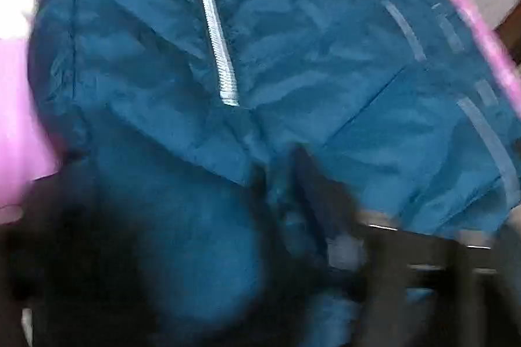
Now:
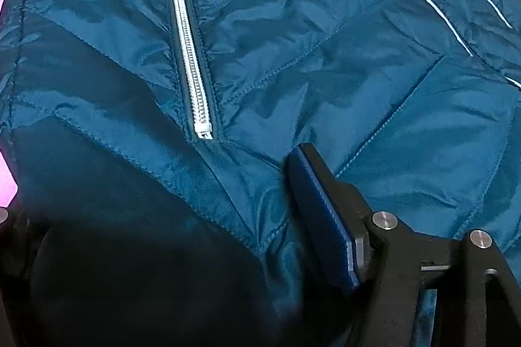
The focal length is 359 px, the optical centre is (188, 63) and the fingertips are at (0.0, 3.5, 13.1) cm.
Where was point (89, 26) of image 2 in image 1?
out of view
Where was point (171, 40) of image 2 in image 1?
[199, 15]
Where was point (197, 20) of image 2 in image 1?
[219, 0]
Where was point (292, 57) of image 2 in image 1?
[296, 47]
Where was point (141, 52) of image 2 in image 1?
[175, 23]
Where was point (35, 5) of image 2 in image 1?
out of view
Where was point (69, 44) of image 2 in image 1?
[114, 9]
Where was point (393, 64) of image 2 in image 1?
[369, 66]
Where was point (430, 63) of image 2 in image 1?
[396, 70]
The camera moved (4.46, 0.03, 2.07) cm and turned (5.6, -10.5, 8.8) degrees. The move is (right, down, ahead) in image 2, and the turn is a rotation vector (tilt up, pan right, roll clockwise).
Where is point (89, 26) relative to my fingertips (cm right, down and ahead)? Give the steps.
Match in image 1: out of view, so can't triangulate
Depth by eye ≈ 15.1 cm
Right of the camera = (x − centre x) × depth ÷ focal length = (89 − 188) × 15.1 ÷ 359 = -4.2 cm
Down from the camera = (y − centre y) × depth ÷ focal length = (26 − 63) × 15.1 ÷ 359 = -1.6 cm
Offset = (right, down, depth) − fingertips = (-4.2, -1.6, 15.1) − (0.0, 3.5, 13.1) = (-4.2, -5.1, 2.0) cm
If I closed now, would that point be between the fingertips? no
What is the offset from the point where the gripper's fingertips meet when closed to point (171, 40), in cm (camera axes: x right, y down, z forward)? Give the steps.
Match in image 1: (199, 15)
Lens distortion: small
Corrected for the turn = (199, 15) rotated by (-5.6, 10.5, -8.8) degrees = (260, 43)
Shift in x = 260 − 171 = 89 px
Pixels from centre = 260 − 188 = 72 px
Depth = (focal length × move right − pixels from centre × move ahead) ÷ shift = (359 × 4.46 − 72 × 2.07) ÷ 89 = (1601.14 − 149.04) ÷ 89 = 1452.1 ÷ 89 = 16.3 cm
Right of the camera = (x − centre x) × depth ÷ focal length = (171 − 188) × 16.3 ÷ 359 = -0.8 cm
Down from the camera = (y − centre y) × depth ÷ focal length = (40 − 63) × 16.3 ÷ 359 = -1.0 cm
Offset = (right, down, depth) − fingertips = (-0.8, -1.0, 16.3) − (0.0, 3.5, 13.1) = (-0.8, -4.5, 3.2) cm
If I closed now, would that point be between the fingertips? no
